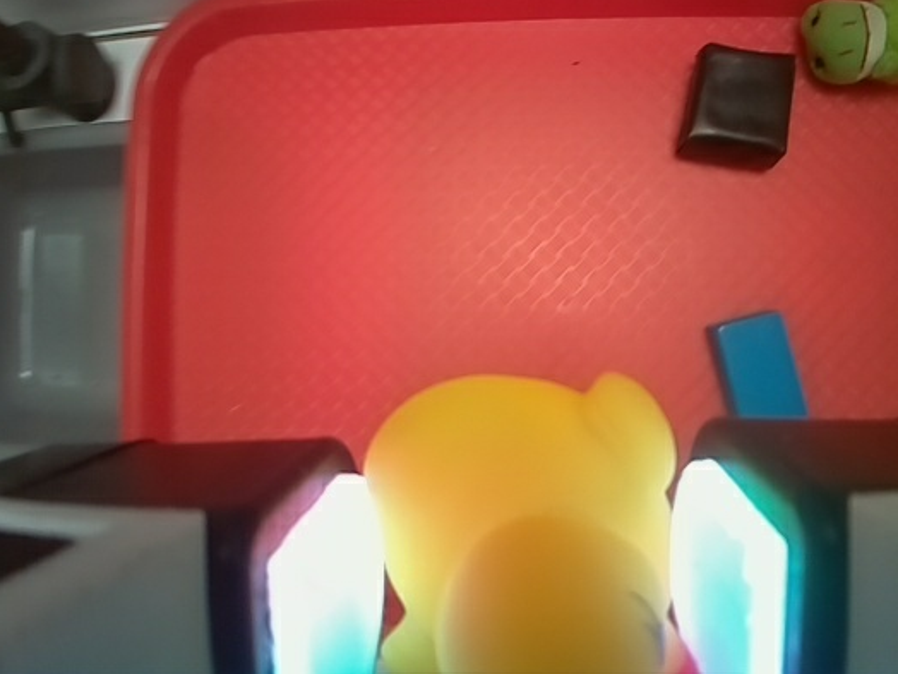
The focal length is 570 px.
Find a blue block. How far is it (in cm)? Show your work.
Pixel: (754, 357)
Opposite edges: (721, 381), (794, 362)
Span in the image = √((794 − 721)² + (381 − 362)²) = 75 px
True span ≈ 3.1 cm
Distance = focal length × true span / span in the image = 570 × 3.1 / 75 = 23.6 cm
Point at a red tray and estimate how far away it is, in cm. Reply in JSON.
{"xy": [403, 182], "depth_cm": 26.0}
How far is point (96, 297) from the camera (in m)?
0.279
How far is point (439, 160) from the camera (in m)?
0.259
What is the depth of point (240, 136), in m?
0.266
